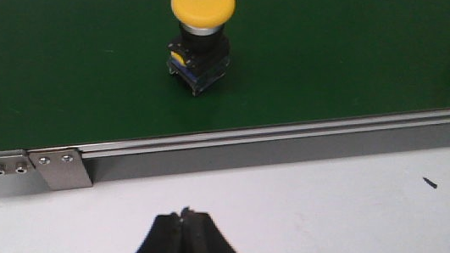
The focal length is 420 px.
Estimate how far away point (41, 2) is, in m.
0.350
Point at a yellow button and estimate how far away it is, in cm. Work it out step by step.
Position in the image: (202, 1)
Endpoints: (171, 2), (235, 2)
Apparent span = 235 - 171 = 64 px
Real span ≈ 3.9 cm
Depth = focal length × real span / apparent span = 420 × 3.9 / 64 = 25.6 cm
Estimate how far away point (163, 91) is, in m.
0.313
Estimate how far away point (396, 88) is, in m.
0.318
